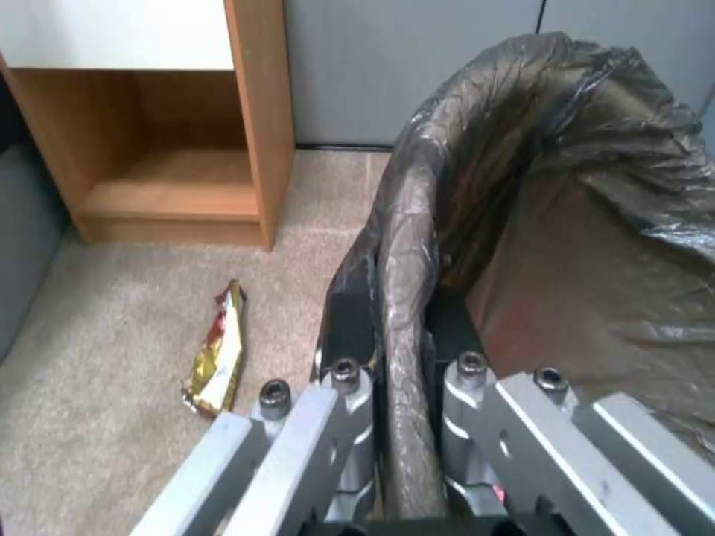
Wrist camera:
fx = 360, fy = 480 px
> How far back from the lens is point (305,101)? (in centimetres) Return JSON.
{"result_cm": 93.7}
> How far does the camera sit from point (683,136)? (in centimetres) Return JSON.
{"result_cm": 16.6}
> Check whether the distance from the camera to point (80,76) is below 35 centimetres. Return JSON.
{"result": false}
